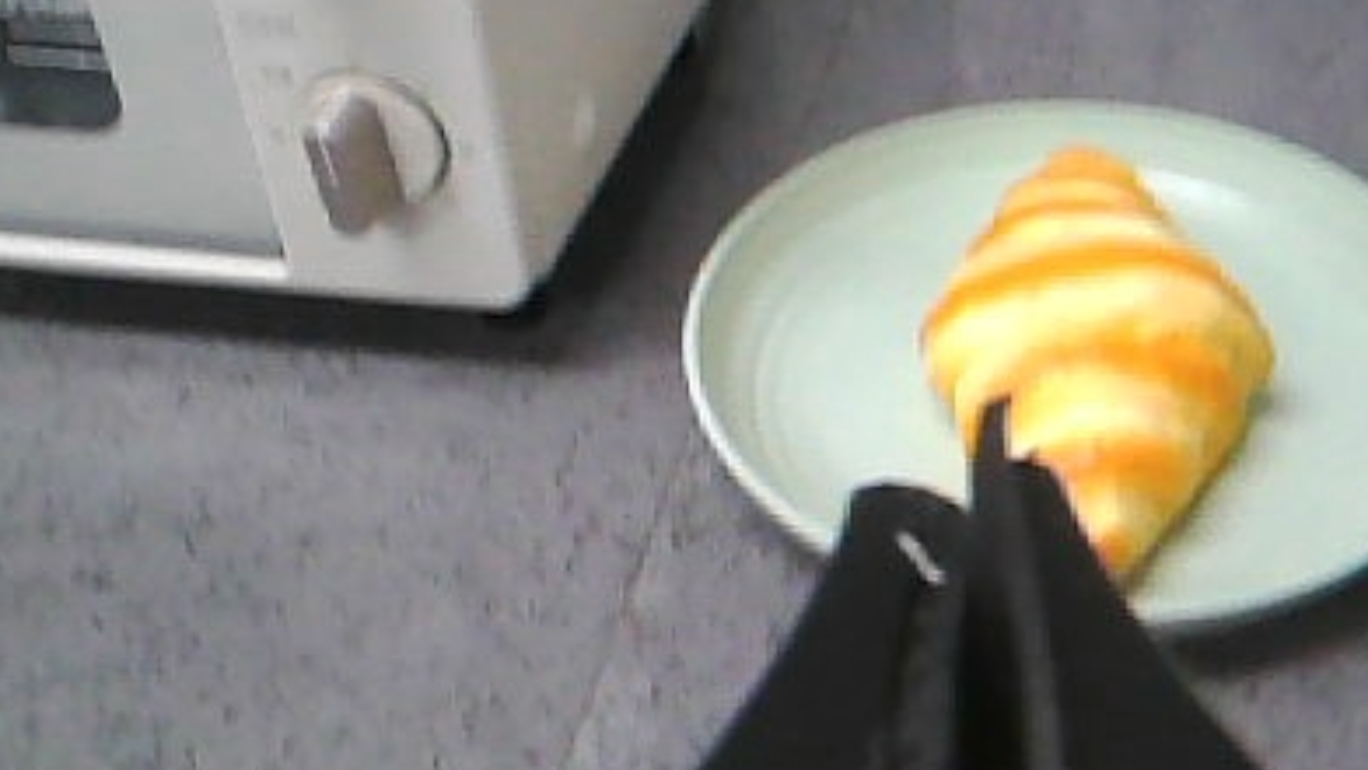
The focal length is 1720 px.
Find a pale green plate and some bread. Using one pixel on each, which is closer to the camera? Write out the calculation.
Pale green plate: pixel (809, 299), depth ≈ 46.5 cm
Bread: pixel (1082, 316), depth ≈ 39.7 cm
Comparison: 39.7 < 46.5
Closer: bread
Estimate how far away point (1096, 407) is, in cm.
38.4
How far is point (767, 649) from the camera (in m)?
0.379
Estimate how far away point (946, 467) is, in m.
0.417
